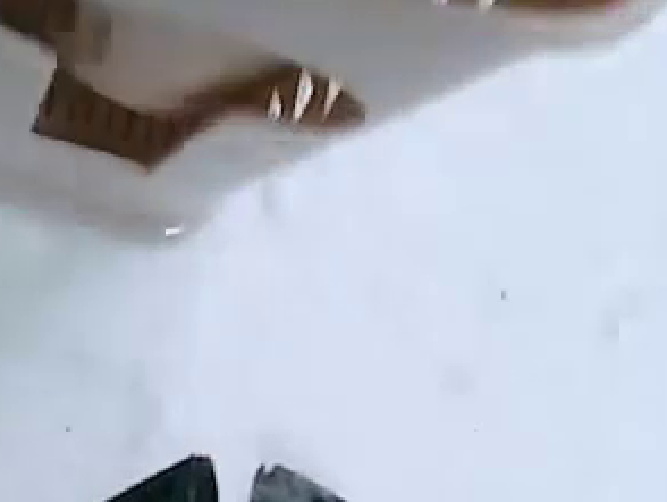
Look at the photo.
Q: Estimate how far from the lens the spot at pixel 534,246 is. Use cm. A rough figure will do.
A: ~28 cm
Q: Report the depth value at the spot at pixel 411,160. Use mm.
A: ~275 mm
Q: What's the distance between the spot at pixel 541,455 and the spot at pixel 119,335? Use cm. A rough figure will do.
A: ~12 cm
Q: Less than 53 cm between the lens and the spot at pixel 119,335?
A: yes
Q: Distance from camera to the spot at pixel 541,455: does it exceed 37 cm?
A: no
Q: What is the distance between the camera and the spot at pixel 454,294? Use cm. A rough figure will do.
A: ~27 cm
